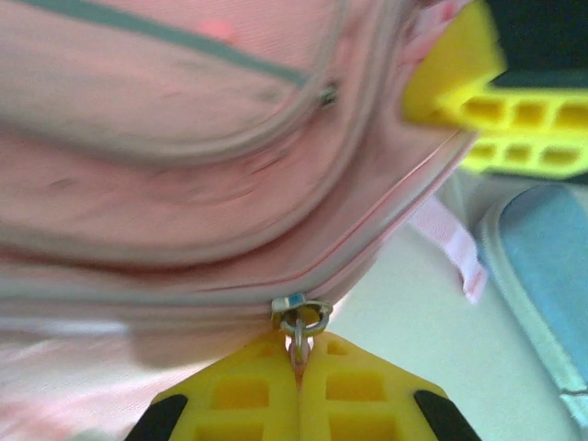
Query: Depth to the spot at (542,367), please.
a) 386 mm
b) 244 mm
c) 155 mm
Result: b)
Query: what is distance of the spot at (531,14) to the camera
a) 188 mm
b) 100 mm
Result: b)
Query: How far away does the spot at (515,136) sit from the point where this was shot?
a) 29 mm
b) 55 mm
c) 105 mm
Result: c)
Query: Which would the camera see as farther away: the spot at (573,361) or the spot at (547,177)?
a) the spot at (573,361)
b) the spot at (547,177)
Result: a)
